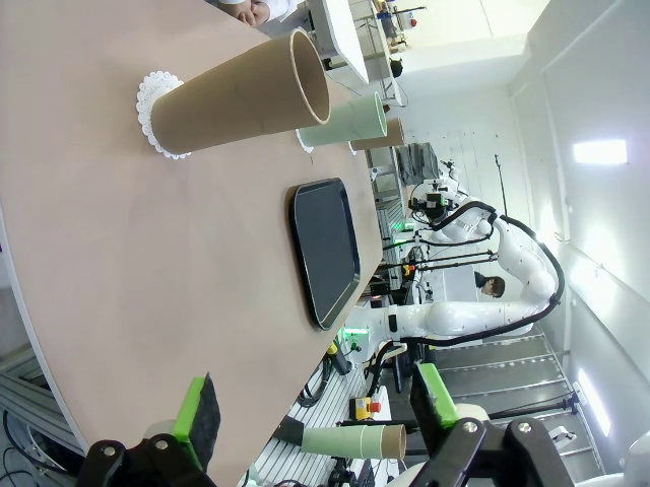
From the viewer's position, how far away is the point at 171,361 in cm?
30.8

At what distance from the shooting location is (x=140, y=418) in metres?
0.26

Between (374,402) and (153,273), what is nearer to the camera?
(153,273)

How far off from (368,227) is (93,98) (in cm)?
92.1

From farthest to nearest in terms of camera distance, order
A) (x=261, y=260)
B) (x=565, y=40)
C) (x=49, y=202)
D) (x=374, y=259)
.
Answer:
1. (x=565, y=40)
2. (x=374, y=259)
3. (x=261, y=260)
4. (x=49, y=202)

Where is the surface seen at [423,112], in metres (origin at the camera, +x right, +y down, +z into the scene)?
(1.150, -1.564, 3.951)

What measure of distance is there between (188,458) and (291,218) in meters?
0.52

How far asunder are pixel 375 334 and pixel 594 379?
3423 mm

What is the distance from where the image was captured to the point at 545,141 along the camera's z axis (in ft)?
11.71

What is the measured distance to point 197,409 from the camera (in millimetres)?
105

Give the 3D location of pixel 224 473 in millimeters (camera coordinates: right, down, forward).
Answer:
(-107, 247, 341)

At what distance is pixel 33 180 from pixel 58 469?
3.103 feet

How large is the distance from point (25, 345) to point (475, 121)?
14.214ft

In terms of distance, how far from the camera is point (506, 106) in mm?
3644

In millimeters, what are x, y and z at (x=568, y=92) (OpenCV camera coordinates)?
(2466, -1560, 2892)

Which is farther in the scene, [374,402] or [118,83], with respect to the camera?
[374,402]

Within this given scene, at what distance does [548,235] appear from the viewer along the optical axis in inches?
154.51

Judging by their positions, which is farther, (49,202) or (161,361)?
(161,361)

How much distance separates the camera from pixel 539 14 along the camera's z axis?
3108 mm

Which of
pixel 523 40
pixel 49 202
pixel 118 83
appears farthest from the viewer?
pixel 523 40

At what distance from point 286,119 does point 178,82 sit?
0.16 meters

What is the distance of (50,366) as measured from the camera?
192 mm

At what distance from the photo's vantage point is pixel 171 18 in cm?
34.4
